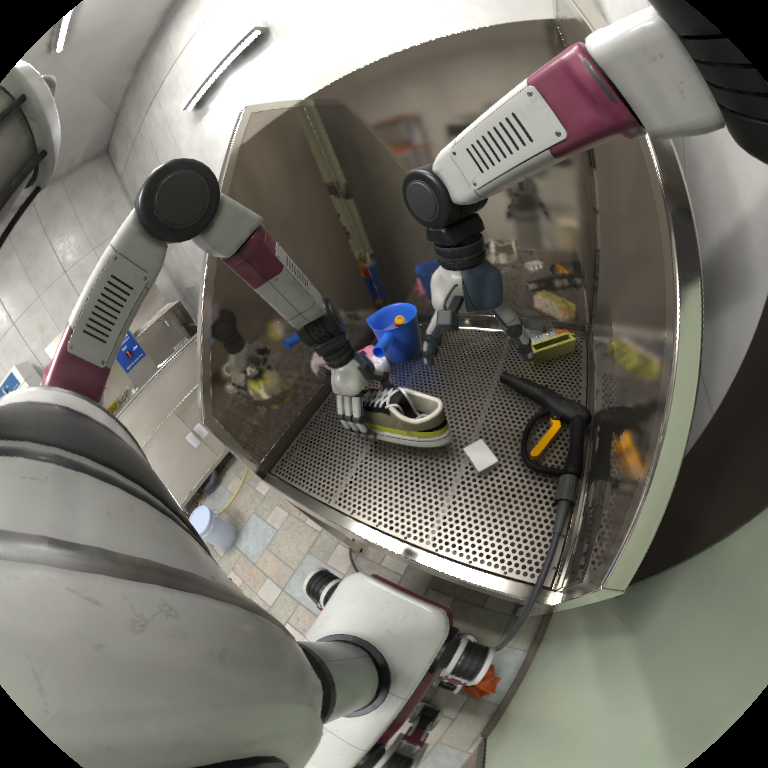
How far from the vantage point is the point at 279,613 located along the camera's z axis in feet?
3.139

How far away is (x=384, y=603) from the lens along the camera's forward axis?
48.3cm

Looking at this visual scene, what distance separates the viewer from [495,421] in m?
0.592

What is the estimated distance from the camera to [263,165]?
1.700 ft

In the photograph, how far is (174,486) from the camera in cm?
136.4

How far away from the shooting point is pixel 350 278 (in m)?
0.843

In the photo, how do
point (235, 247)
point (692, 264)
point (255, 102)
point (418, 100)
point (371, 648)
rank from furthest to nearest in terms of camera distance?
point (255, 102)
point (418, 100)
point (371, 648)
point (235, 247)
point (692, 264)

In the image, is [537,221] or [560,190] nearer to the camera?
[560,190]

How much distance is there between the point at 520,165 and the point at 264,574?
1.585 m

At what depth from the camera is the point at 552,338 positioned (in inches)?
25.46

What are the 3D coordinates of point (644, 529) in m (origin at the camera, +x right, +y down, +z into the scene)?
(0.198, 0.111, 0.141)

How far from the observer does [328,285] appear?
77.5 centimetres

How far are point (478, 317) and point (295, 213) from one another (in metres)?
0.592

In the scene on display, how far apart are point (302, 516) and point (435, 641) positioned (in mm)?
1060

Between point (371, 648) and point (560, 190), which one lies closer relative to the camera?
point (371, 648)

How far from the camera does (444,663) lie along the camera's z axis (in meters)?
0.390

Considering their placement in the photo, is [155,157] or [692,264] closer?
[692,264]

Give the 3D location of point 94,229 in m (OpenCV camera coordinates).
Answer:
(-2.323, -1.240, 1.288)

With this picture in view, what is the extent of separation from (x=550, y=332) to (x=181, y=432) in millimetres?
1789

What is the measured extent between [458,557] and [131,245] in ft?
2.006

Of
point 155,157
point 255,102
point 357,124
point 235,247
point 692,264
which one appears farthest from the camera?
point 155,157

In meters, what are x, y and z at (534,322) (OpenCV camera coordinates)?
(0.426, -0.174, 0.745)

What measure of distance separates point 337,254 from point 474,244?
0.593m
